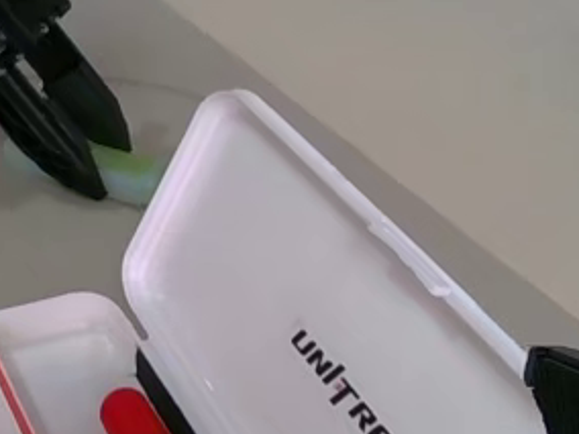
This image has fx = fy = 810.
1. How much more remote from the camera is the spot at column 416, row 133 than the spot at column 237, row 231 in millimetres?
211 mm
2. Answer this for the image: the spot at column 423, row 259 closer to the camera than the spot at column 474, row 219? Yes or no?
yes
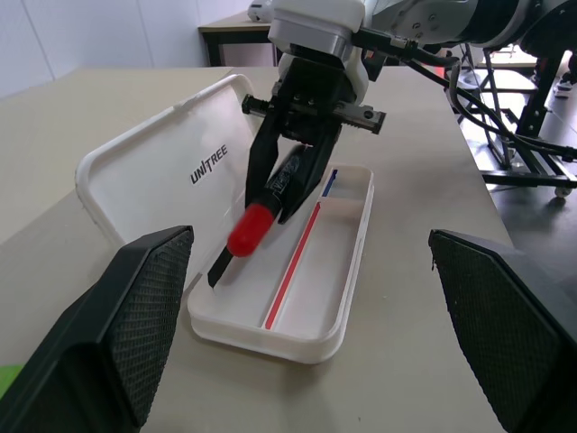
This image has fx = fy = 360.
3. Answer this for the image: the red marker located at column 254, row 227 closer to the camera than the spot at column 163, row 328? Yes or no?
no
